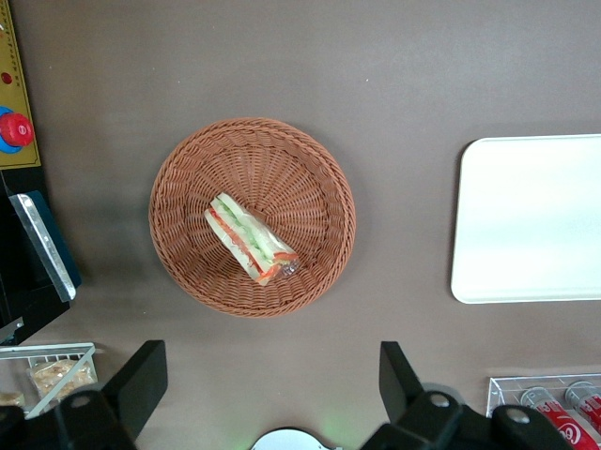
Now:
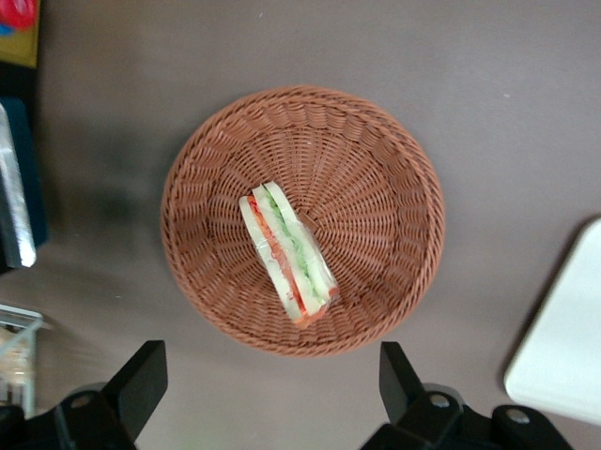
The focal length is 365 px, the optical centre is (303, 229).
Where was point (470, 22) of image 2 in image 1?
[321, 39]
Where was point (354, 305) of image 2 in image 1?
[313, 264]
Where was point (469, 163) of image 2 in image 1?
[359, 135]
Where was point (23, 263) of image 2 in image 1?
[70, 297]
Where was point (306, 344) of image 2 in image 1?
[285, 303]
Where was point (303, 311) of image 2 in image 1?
[261, 272]
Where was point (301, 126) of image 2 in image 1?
[230, 147]
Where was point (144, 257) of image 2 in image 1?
[153, 277]
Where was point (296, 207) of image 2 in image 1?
[246, 206]
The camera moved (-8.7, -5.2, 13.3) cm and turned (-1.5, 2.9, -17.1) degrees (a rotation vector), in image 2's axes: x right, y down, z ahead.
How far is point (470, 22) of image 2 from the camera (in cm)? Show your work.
Same point in image 1: (321, 39)
Lens distortion: small
Without the rotation = (321, 39) rotated by (1.5, -2.9, 17.1) degrees = (360, 39)
Shift in x = 360 − 470 = -110 px
Pixels from centre = 360 − 303 = 57 px
Depth = (focal length × move right − pixels from centre × move ahead) ÷ shift = (365 × (-8.7) − 57 × 13.3) ÷ (-110) = (-3175.5 − 758.1) ÷ (-110) = -3933.6 ÷ (-110) = 35.8 cm
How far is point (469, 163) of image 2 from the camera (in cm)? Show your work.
Same point in image 1: (359, 135)
Lens distortion: small
Without the rotation = (359, 135) rotated by (1.5, -2.9, 17.1) degrees = (367, 144)
Shift in x = 367 − 469 = -102 px
Pixels from centre = 367 − 303 = 64 px
Depth = (focal length × move right − pixels from centre × move ahead) ÷ shift = (365 × (-8.7) − 64 × 13.3) ÷ (-102) = (-3175.5 − 851.2) ÷ (-102) = -4026.7 ÷ (-102) = 39.5 cm
